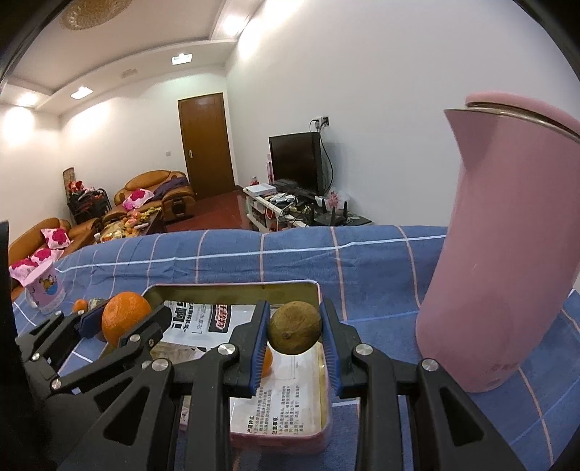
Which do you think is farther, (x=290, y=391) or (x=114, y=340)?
(x=290, y=391)

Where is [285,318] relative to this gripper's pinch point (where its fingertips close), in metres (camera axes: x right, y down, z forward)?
(-0.004, -0.004, -0.027)

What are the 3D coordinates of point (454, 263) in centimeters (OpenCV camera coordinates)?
(12.4, 1.1, 13.7)

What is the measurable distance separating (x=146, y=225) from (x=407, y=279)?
2.045 m

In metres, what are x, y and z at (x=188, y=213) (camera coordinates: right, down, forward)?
(-1.547, -0.532, 3.048)

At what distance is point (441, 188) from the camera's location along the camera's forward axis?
2.655 feet

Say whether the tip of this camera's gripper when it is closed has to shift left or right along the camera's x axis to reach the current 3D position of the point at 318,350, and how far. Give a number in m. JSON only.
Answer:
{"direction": "right", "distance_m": 0.023}

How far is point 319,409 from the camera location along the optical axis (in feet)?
0.449

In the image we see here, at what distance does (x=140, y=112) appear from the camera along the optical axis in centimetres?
281.2

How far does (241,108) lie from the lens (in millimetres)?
2909

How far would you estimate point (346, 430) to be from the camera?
12.0 cm

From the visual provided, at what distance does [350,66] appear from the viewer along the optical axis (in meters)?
0.972

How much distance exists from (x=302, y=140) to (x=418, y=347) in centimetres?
155.7

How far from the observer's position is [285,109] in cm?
182.5

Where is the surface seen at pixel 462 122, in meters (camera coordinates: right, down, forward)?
(0.097, -0.073, 0.083)

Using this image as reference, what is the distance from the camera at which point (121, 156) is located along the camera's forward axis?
9.667ft

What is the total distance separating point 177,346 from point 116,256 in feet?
0.765

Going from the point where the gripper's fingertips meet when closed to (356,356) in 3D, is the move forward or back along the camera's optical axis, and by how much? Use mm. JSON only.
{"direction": "back", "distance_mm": 58}

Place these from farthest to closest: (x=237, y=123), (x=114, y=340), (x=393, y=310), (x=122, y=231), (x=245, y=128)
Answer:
(x=237, y=123) → (x=245, y=128) → (x=122, y=231) → (x=393, y=310) → (x=114, y=340)

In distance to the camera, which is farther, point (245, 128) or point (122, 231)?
point (245, 128)

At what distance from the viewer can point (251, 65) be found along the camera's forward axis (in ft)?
7.080

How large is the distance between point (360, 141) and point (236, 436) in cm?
139.3

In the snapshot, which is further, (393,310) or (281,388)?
(393,310)

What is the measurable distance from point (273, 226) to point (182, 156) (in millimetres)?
2951

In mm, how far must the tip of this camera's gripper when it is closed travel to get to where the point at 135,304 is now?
116

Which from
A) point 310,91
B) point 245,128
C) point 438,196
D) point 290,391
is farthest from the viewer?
point 245,128

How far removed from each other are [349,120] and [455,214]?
1.321 meters
